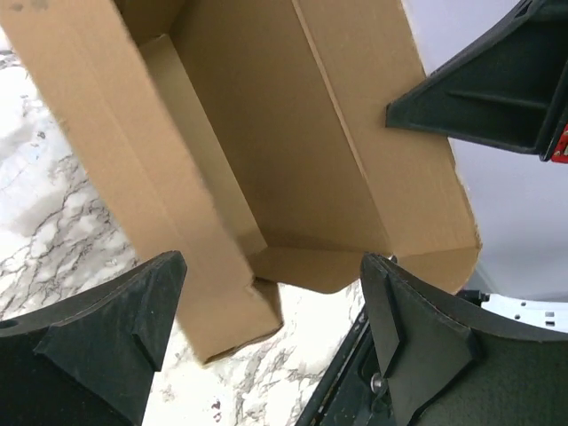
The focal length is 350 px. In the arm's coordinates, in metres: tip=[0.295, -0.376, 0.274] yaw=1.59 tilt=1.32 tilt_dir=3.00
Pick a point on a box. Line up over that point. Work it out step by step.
Box: at (222, 122)
Going straight down, the gripper lands at: (201, 291)
Offset right in the image: about 0.023 m
Offset up in the image: about 0.177 m
Image right, in the arm's axes = (cos(yaw), sin(yaw)) = (cos(1.59), sin(1.59)) = (-0.019, 1.000)
Image up, in the arm's axes = (-sin(yaw), cos(yaw)) = (-1.000, -0.019)
Move = offset right * image right + offset up * image up = 0.023 * (-0.019, 1.000) + 0.177 * (-1.000, -0.019) = (-0.177, 0.020) m
Target = tip + move = (0.295, -0.376) + (-0.177, 0.020) = (0.118, -0.356) m
Distance to move = sqrt((-0.177)^2 + 0.020^2) = 0.178 m
Lined up already (within 0.02 m)? 0.178 >= 0.02, so no
